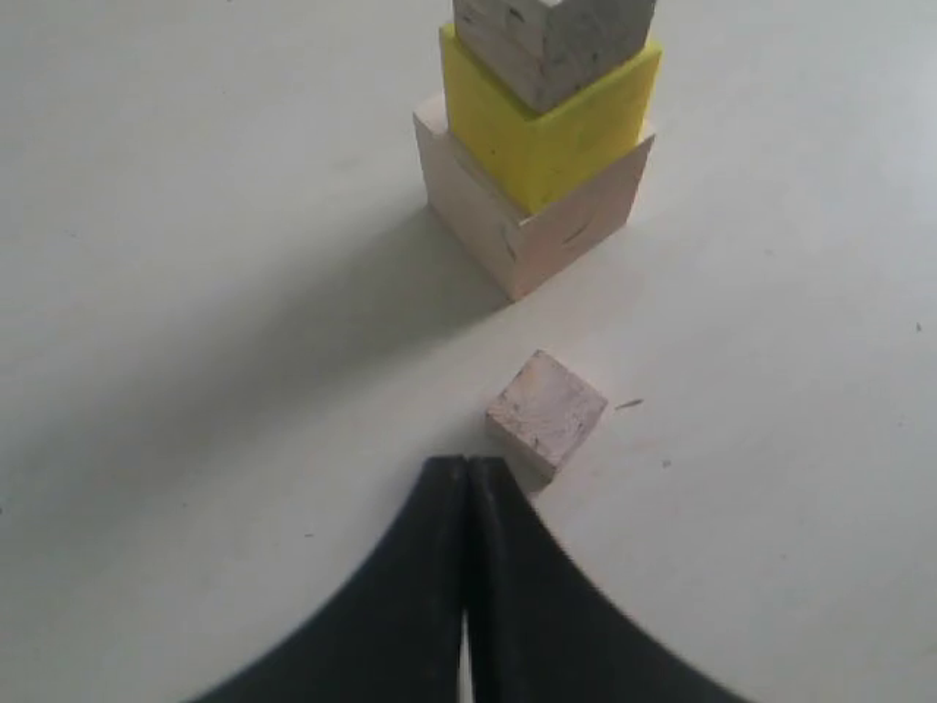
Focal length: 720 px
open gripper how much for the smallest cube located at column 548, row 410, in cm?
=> 3.9
